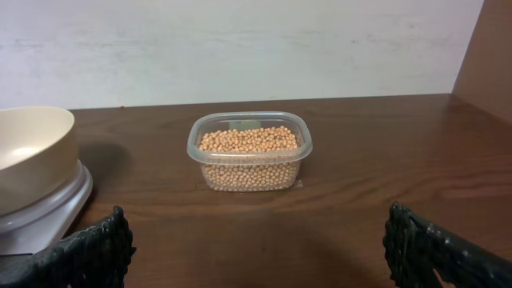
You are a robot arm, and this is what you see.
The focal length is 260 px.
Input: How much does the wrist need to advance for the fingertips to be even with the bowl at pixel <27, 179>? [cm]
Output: 14.4 centimeters
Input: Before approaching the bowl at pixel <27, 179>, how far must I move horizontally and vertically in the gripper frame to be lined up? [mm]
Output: Left: 225 millimeters, down: 68 millimeters
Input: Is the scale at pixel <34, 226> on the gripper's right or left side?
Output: Left
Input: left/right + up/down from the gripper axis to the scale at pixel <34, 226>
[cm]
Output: Left: 23.6 centimeters, down: 12.6 centimeters
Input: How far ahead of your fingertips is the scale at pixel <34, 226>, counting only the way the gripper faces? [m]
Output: 0.140 meters
